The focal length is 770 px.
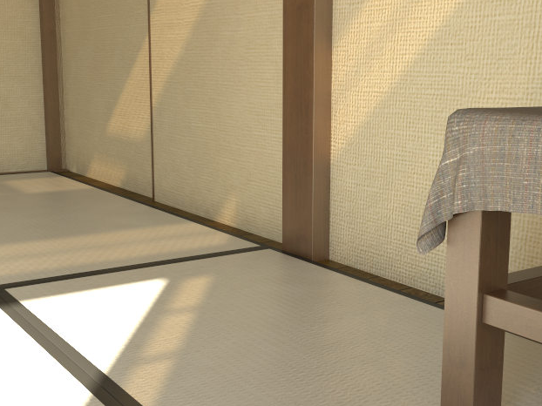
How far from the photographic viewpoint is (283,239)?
9.29 feet

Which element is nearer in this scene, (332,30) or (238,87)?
(332,30)

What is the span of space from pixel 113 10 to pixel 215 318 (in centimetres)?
263

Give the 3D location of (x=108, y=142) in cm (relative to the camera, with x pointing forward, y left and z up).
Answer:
(446, 92, 34)

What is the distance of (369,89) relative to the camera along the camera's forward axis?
247 centimetres

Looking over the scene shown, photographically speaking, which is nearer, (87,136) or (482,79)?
(482,79)

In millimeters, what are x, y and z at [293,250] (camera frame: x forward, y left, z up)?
(2787, -81, -171)

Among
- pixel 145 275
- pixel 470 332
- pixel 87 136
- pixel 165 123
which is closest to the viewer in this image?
pixel 470 332

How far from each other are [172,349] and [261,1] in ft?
5.20

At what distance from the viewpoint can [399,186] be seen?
2386mm

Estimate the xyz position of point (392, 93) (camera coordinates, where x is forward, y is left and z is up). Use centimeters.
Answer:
(237, -38, 34)

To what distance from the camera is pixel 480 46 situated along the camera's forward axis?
2.06 m

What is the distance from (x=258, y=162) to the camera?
10.1 ft

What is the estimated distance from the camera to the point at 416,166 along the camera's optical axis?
91.0 inches

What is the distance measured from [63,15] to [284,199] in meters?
2.72

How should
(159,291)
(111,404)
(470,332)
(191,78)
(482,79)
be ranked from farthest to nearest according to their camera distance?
(191,78) > (159,291) > (482,79) > (111,404) > (470,332)

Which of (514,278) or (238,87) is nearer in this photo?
(514,278)

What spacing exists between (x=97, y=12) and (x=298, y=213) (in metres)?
2.28

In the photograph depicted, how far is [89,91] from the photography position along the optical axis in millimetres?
4635

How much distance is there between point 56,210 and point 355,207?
1.64 metres

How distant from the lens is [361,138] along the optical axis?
252 centimetres

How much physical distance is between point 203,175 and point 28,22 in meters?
2.11

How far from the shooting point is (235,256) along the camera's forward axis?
274cm
